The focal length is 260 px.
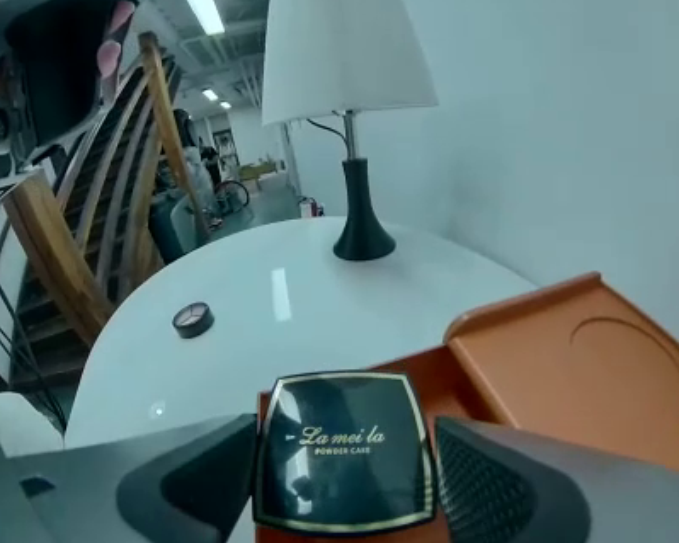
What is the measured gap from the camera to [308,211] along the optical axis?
1.98 m

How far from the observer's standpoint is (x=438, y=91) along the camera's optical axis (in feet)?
1.16

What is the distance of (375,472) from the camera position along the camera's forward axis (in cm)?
7.3

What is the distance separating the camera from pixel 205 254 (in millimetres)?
471

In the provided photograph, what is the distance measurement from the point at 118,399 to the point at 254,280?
0.730 ft

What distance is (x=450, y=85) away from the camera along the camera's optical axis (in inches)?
12.85

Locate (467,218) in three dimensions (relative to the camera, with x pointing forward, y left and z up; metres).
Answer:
(0.373, -0.196, 0.083)

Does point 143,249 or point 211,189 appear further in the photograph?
point 211,189

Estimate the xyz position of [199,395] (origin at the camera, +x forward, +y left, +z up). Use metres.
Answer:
(0.196, 0.123, -0.107)

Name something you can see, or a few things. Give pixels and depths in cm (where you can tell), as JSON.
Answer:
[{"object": "open orange box", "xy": [618, 400]}, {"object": "white strip", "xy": [283, 295], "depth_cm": 31.3}, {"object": "black square powder compact", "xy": [342, 451], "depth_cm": 7.8}, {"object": "round white table", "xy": [237, 291], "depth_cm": 33.4}, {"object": "lamp", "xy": [342, 43]}]

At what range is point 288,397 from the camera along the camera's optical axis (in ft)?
0.30

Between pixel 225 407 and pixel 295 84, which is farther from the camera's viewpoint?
pixel 295 84

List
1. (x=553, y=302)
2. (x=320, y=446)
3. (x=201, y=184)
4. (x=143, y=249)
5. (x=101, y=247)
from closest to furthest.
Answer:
1. (x=320, y=446)
2. (x=553, y=302)
3. (x=101, y=247)
4. (x=143, y=249)
5. (x=201, y=184)

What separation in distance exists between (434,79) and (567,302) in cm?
39.3

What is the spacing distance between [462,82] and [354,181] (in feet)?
0.69

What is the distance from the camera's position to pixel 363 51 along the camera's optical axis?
20.1 cm

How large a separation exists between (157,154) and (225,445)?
109.30 inches

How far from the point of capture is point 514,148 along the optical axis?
256 millimetres
